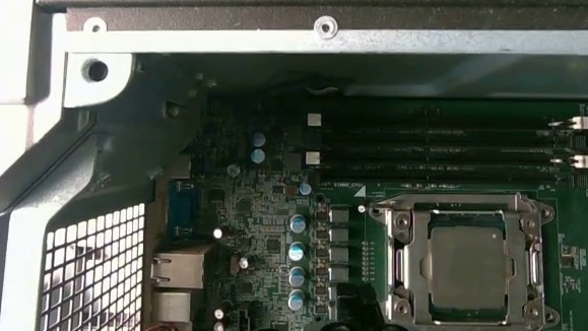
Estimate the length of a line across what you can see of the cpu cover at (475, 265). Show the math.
Actual span ≈ 8.4 cm
Endpoints: (387, 265), (542, 265)
Apparent span = 542 - 387 = 155 px
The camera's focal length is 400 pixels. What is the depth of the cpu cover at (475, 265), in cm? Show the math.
Depth = focal length * actual span / apparent span = 400 * 8.4 / 155 = 21.7 cm
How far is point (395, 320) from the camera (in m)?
0.21
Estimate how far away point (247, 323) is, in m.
0.21
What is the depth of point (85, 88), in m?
0.09
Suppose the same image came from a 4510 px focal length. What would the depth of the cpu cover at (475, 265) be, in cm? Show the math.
Depth = focal length * actual span / apparent span = 4510 * 8.4 / 155 = 244.4 cm
